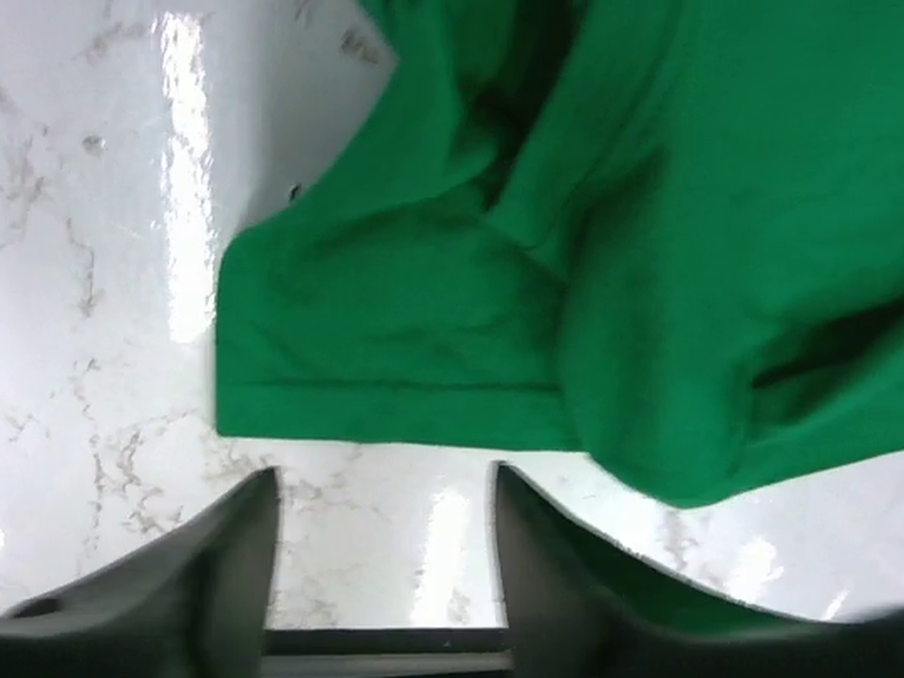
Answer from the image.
Which side of the fingers is the green t-shirt seen at [610, 230] on, and how far over in centimeters?
Answer: 5.8 centimetres right
